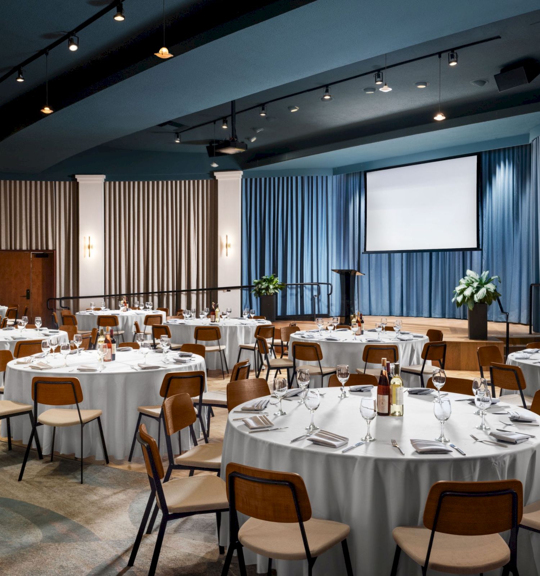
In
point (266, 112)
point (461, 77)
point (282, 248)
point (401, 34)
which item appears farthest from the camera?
point (282, 248)

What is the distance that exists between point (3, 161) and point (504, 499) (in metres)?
12.4

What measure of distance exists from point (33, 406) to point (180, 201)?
32.5 ft

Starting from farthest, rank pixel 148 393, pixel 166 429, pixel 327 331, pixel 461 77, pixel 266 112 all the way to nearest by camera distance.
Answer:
pixel 266 112 > pixel 461 77 > pixel 327 331 > pixel 148 393 > pixel 166 429

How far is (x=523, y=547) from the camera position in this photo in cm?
255

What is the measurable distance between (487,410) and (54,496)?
2966 mm

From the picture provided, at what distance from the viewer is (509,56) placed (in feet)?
26.0

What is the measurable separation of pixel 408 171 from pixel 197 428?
29.2 feet

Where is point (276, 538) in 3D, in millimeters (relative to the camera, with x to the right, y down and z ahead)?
(27, 1066, 2326)

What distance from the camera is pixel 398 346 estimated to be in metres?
6.35

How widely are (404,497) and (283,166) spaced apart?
1169 cm

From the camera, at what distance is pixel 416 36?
591 cm

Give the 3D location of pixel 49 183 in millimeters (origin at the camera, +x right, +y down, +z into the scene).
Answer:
(-5475, -2593, 13523)

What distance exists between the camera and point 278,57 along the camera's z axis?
643cm

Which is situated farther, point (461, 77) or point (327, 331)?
point (461, 77)

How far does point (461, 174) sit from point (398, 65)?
12.0 feet

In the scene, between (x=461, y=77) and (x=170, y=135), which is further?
(x=170, y=135)

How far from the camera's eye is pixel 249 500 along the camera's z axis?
2.18 metres

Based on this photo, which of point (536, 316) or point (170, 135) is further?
point (170, 135)

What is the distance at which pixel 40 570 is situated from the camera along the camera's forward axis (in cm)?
289

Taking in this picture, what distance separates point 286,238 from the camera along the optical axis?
14.0 metres

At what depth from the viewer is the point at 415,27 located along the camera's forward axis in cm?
568

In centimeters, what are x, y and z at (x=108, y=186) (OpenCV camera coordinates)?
(-408, -256, 1377)
